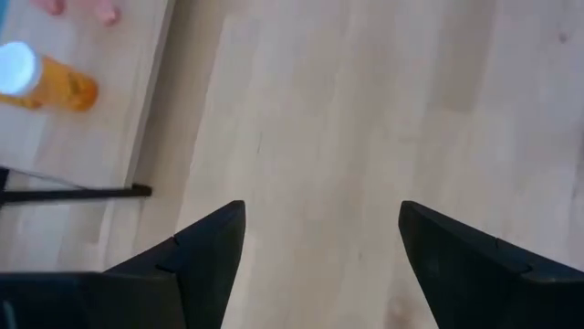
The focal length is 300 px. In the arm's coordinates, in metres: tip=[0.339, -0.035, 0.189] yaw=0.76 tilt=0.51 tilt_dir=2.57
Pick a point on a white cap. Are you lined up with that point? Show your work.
White cap: at (21, 64)
Where the gripper would land: (330, 214)
Gap right in the image ~ -0.249 m
Gap up in the image ~ 0.122 m
Image right, in the arm's axes = (cos(yaw), sin(yaw)) = (cos(0.76), sin(0.76)) = (0.725, 0.689)
Image up, in the arm's axes = (-sin(yaw), cos(yaw)) = (-0.689, 0.725)
Move = gap right * image right + gap up * image up = -0.249 * (0.725, 0.689) + 0.122 * (-0.689, 0.725) = (-0.265, -0.083) m
Goal = tip + move = (0.339, -0.035) + (-0.265, -0.083) = (0.074, -0.118) m
Length of the move = sqrt((-0.265)**2 + (-0.083)**2) = 0.278 m
Lined up (within 0.02 m)? 0.278 >= 0.02, so no
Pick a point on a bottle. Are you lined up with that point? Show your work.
Bottle: at (37, 79)
Where the gripper would land: (330, 214)
Gap right in the image ~ -0.238 m
Gap up in the image ~ 0.110 m
Image right, in the arm's axes = (cos(yaw), sin(yaw)) = (cos(0.76), sin(0.76)) = (0.725, 0.689)
Image up, in the arm's axes = (-sin(yaw), cos(yaw)) = (-0.689, 0.725)
Move = gap right * image right + gap up * image up = -0.238 * (0.725, 0.689) + 0.110 * (-0.689, 0.725) = (-0.248, -0.084) m
Goal = tip + move = (0.339, -0.035) + (-0.248, -0.084) = (0.091, -0.119) m
Length of the move = sqrt((-0.248)**2 + (-0.084)**2) = 0.262 m
Lined up (within 0.02 m)? 0.262 >= 0.02, so no
